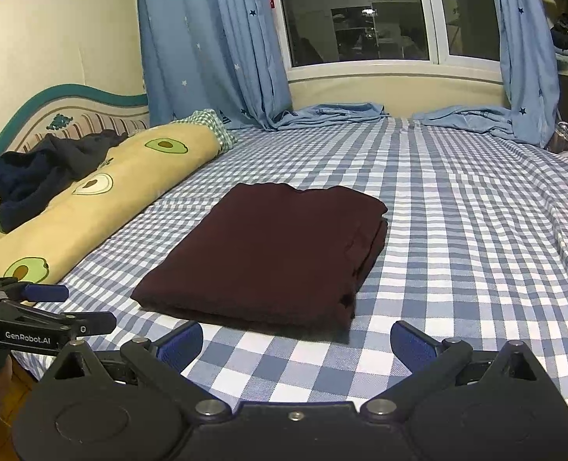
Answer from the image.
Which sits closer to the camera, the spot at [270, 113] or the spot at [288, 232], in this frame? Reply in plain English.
The spot at [288, 232] is nearer.
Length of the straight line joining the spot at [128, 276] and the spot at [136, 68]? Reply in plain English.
Close to 162.4 cm.
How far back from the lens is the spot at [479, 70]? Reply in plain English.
I'd say 100.4 cm.
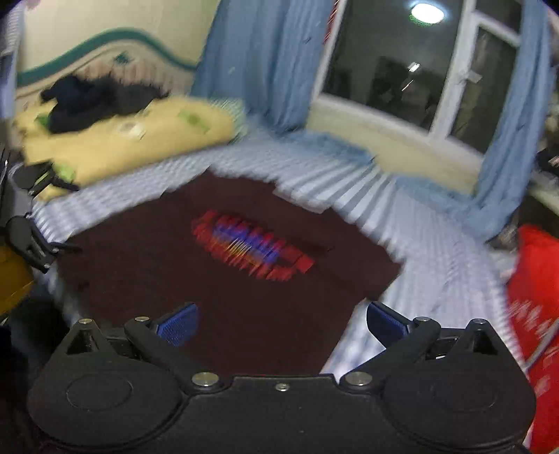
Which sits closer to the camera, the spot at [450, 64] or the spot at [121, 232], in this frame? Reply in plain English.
The spot at [121, 232] is nearer.
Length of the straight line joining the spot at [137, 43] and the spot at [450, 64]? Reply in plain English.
Close to 187.1 cm.
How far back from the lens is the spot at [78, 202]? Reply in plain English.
I'd say 50.1 cm.
